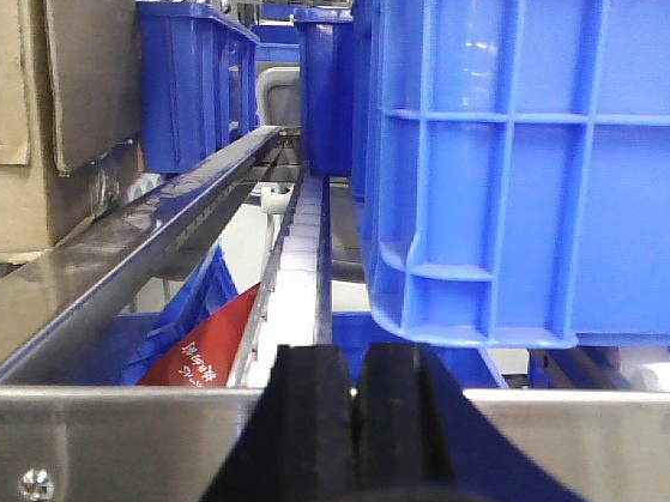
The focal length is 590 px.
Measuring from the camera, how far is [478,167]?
207 millimetres

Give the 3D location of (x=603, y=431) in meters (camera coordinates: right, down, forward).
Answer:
(0.079, 0.054, 0.177)

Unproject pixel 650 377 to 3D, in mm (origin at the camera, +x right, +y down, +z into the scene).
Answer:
(154, 62, 291)

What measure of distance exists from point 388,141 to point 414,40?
0.139 ft

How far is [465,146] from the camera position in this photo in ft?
0.674

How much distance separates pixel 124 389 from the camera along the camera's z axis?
0.175m

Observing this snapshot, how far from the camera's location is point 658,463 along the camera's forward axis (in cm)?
17.9

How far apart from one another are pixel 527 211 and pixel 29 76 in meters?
0.254

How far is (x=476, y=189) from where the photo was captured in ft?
0.688

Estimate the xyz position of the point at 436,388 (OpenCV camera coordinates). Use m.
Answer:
(0.016, 0.021, 0.093)

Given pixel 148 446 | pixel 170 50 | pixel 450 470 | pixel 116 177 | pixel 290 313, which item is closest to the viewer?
pixel 450 470

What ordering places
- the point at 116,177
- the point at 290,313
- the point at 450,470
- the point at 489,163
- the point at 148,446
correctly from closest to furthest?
1. the point at 450,470
2. the point at 148,446
3. the point at 489,163
4. the point at 290,313
5. the point at 116,177

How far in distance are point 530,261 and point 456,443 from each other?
151mm

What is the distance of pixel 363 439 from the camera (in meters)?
0.085

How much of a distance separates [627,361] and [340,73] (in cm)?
42.7

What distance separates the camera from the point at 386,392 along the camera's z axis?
3.69 inches

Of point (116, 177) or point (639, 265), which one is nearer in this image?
point (639, 265)

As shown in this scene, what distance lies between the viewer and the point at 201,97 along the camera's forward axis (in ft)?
2.060

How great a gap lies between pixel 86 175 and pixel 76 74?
0.067 metres

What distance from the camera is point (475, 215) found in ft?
0.697

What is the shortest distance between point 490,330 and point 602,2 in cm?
11.8

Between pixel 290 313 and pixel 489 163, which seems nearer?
pixel 489 163

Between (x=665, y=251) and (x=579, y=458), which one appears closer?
(x=579, y=458)
